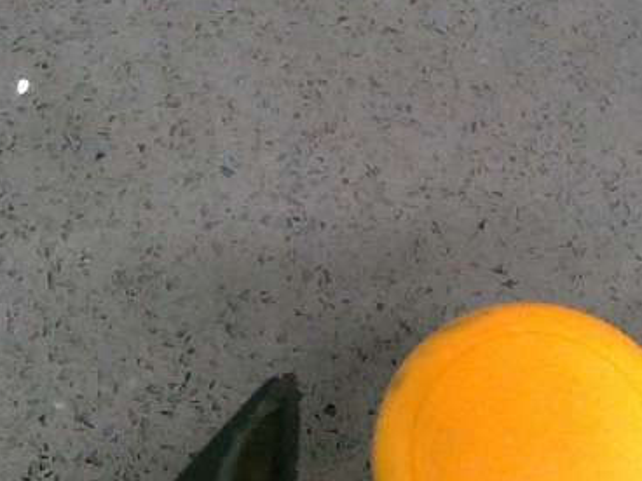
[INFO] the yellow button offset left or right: Right 0.007 m.
